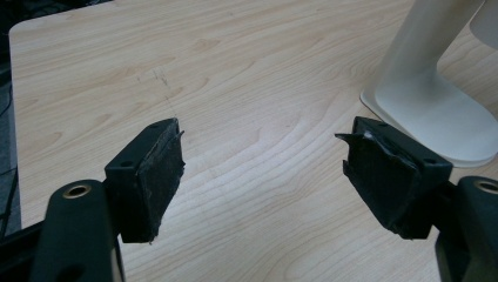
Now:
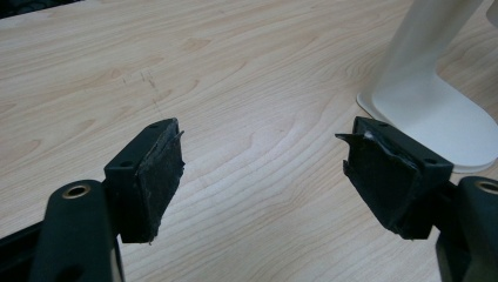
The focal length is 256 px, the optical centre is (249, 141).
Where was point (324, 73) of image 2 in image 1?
[329, 72]
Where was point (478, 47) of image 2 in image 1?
[481, 48]
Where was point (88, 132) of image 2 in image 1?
[105, 125]
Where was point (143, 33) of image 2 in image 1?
[156, 34]
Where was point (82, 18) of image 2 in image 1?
[99, 20]
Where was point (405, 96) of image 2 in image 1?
[407, 94]
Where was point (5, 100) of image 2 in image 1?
[28, 96]
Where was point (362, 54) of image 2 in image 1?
[366, 54]
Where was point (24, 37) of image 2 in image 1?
[45, 37]
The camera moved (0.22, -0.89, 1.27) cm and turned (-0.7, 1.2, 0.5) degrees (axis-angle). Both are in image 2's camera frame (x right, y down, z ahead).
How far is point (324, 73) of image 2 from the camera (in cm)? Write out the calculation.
Match in image 1: (329, 72)
Lens distortion: small
Without the rotation = (329, 72) rotated by (0.7, -1.2, -0.5) degrees = (323, 68)
Disparity in y = 68 − 73 = -5 px, too small to triangulate
Estimated depth ≈ 30.9 cm
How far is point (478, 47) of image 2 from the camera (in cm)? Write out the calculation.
Match in image 1: (481, 48)
Lens distortion: small
Without the rotation = (481, 48) rotated by (0.7, -1.2, -0.5) degrees = (472, 44)
Disparity in x = 472 − 478 = -6 px, too small to triangulate
Estimated depth ≈ 34.6 cm
